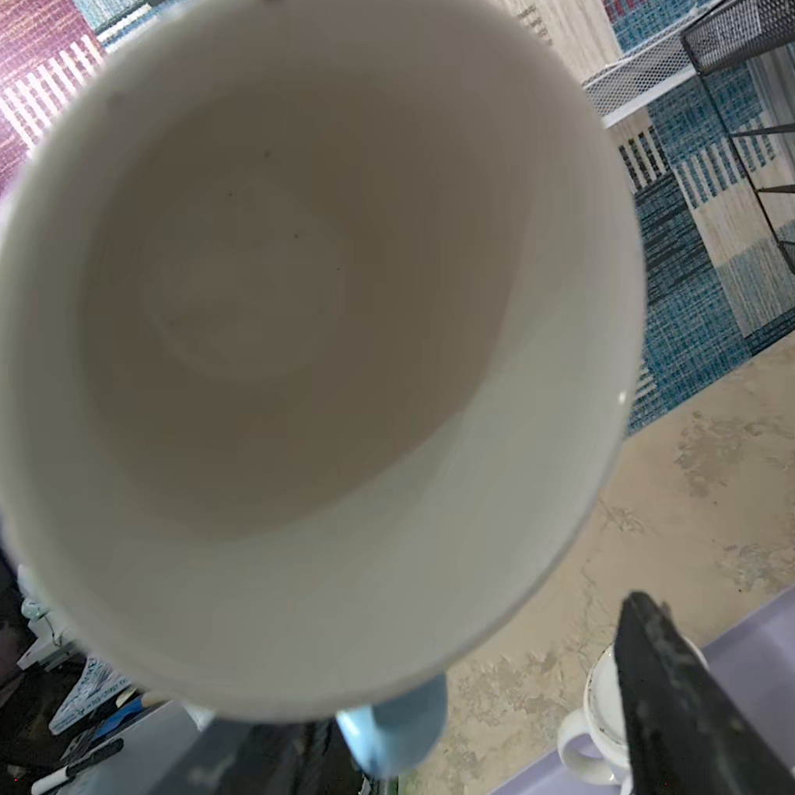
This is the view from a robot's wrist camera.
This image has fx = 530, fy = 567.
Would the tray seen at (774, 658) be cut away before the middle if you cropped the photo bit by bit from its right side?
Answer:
yes
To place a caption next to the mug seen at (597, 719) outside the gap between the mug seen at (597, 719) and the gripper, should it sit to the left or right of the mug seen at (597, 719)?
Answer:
right
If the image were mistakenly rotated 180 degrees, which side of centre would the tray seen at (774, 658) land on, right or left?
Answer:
left
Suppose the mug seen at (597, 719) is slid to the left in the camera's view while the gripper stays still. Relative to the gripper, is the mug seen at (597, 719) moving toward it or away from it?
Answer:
toward it
